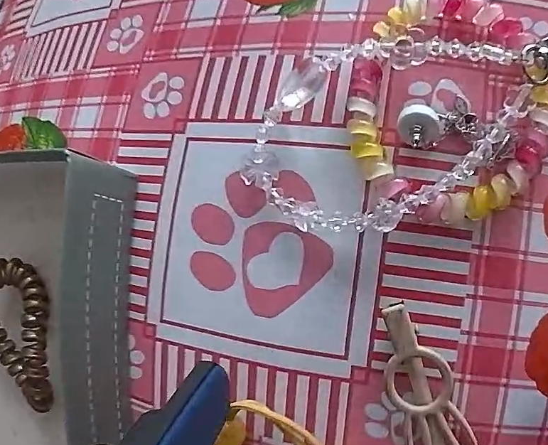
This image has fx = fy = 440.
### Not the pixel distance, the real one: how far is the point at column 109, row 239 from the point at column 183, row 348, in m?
approx. 0.044 meters

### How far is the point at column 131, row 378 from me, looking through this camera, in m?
approx. 0.150 meters

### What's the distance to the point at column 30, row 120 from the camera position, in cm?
approx. 18.6 centimeters

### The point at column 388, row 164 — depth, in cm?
approx. 11.9 centimeters

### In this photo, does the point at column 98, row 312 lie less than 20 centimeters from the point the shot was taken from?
yes

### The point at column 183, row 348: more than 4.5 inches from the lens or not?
yes

